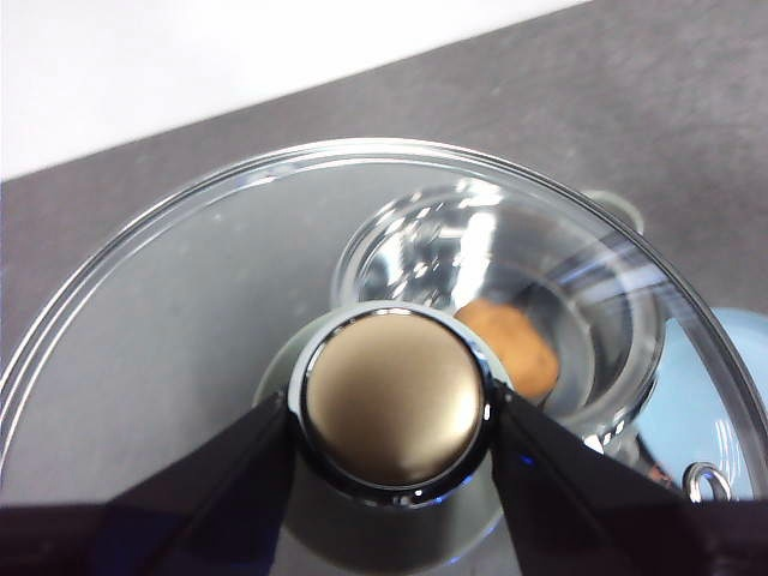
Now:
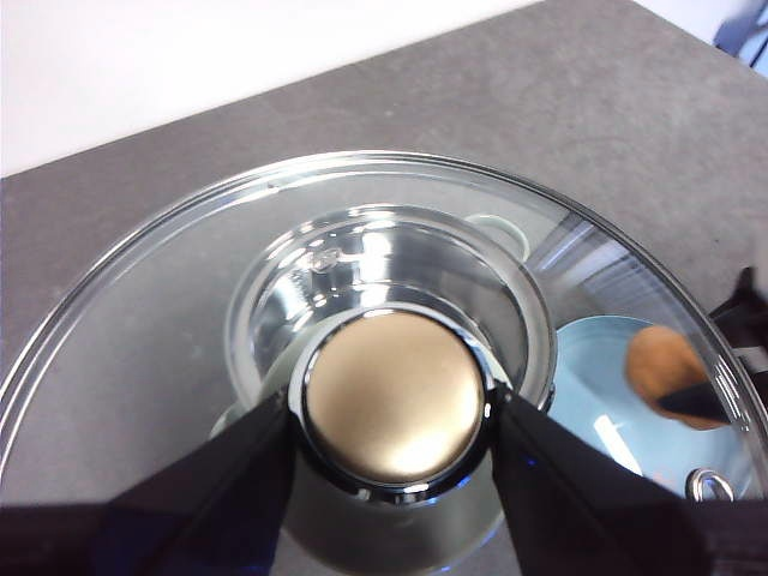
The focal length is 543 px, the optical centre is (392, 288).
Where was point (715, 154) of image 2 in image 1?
out of view
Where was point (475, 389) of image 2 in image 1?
moved
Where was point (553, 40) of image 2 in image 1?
[679, 19]
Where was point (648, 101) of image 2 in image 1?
out of view
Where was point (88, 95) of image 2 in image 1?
[215, 65]
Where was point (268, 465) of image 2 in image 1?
on the gripper
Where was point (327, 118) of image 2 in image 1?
[434, 94]
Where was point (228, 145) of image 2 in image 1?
[338, 118]
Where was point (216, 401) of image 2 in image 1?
hidden
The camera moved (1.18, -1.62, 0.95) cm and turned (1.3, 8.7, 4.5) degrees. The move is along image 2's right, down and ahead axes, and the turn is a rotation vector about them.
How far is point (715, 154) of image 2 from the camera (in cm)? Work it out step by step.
In image 1: out of view, so can't triangulate
Depth ~ 75.6 cm
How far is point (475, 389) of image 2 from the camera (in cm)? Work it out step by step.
In image 1: it moved, so can't triangulate
Depth ~ 11.3 cm
